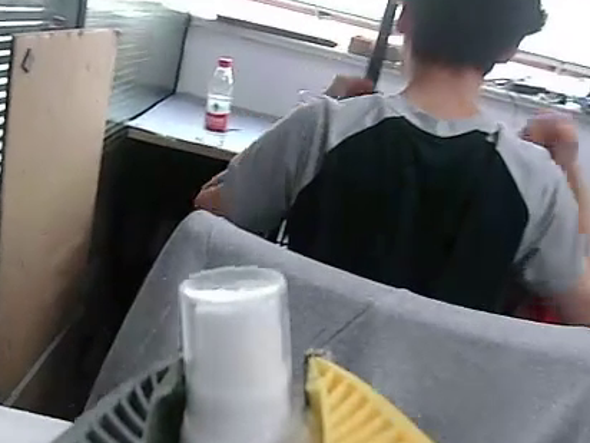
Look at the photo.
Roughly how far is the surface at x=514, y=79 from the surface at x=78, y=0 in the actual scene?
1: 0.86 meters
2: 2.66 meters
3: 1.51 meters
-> 3
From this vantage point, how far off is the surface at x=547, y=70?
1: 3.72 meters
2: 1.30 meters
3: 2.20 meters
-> 3
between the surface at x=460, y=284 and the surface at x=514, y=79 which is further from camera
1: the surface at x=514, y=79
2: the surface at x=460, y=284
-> 1
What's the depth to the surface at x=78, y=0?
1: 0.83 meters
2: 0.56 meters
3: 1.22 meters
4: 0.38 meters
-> 3
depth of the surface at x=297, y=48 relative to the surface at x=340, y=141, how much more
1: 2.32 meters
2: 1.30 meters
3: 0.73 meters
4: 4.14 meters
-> 2
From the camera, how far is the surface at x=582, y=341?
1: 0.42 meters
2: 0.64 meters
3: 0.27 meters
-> 2
